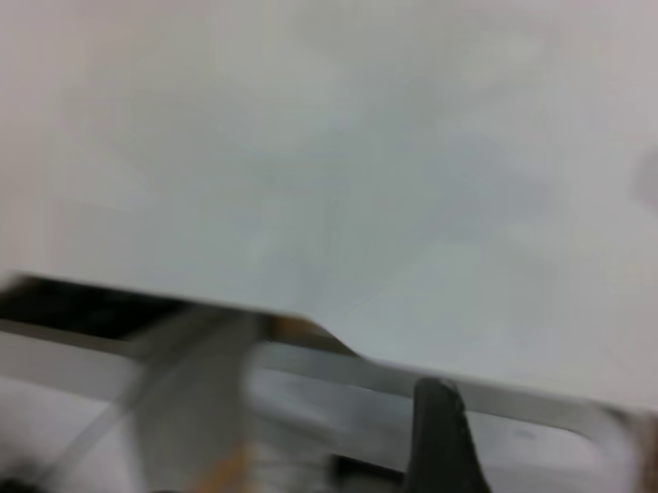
(1) Give me the depth of the surface at (403, 187). Measure in cm. A rough figure will do. Tell me briefly.
Solution: The depth of the surface at (403, 187) is 36 centimetres.
(2) Say the depth of the surface at (508, 92). Measure in cm. A rough figure will do. Tell me briefly.
Solution: The surface at (508, 92) is at a depth of 31 centimetres.
(3) In this picture, how far from the camera is the surface at (363, 348)? Measure in cm. A rough figure will do. Use a full sentence.
Solution: The camera is separated from the surface at (363, 348) by 41 centimetres.
(4) Check: the surface at (83, 119) nearer than 100 centimetres to camera? Answer yes or no.
Solution: Yes
(5) How far away does the surface at (642, 286) sit from the point where this was shot? Measure in cm. A rough figure will do. Use a full sentence.
Solution: The surface at (642, 286) appears at a camera distance of 31 centimetres.
(6) Which is further into the scene, the surface at (590, 206) or the surface at (57, 192)? Use a full sentence.
Solution: As for the surface at (590, 206) and the surface at (57, 192), the farther away is the surface at (57, 192).
(7) Can you measure the surface at (590, 206) to the surface at (642, 286)? Measure in cm. A rough figure will do. Use a full sentence.
Solution: The distance from the surface at (590, 206) to the surface at (642, 286) is 5 centimetres.
